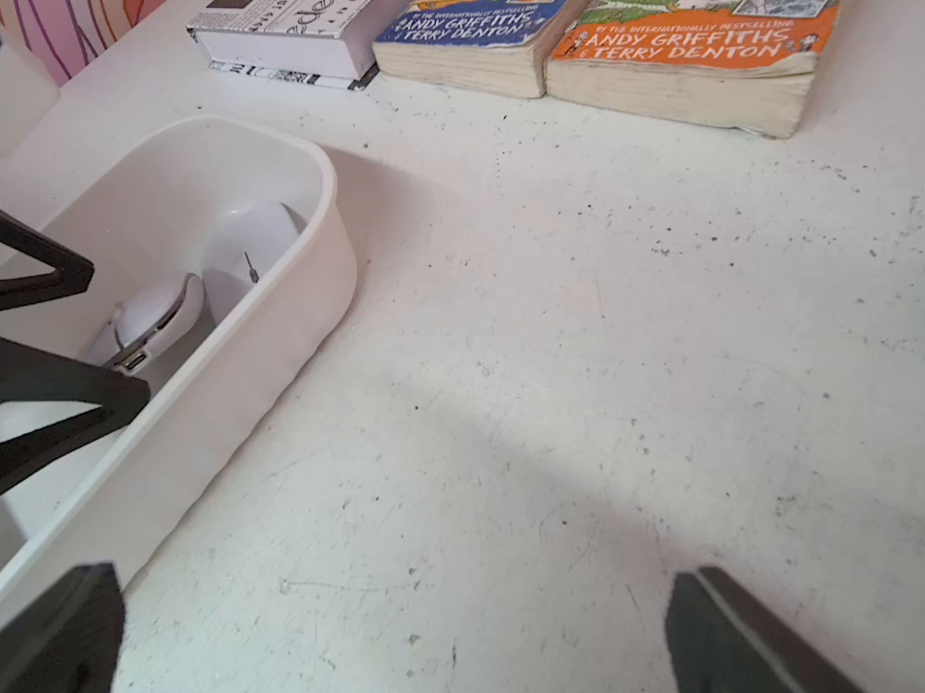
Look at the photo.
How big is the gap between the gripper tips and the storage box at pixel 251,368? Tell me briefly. Around 16.7 cm to the storage box at pixel 251,368.
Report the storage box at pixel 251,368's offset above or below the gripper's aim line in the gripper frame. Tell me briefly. Move the gripper 5.6 cm down.
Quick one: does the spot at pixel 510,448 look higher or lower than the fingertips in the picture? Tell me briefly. The spot at pixel 510,448 is higher in the picture.
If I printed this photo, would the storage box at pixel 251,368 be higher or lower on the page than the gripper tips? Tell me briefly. In the photo, the storage box at pixel 251,368 appears higher than the gripper tips.
